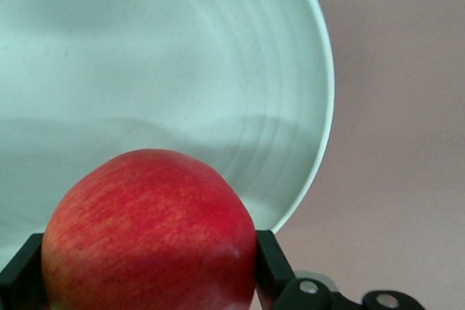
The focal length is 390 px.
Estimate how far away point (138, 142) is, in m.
0.193
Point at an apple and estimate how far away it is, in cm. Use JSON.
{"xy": [149, 242], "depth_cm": 11.8}
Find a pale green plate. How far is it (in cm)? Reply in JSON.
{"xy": [48, 34], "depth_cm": 16.8}
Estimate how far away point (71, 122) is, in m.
0.187
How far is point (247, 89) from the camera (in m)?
0.183
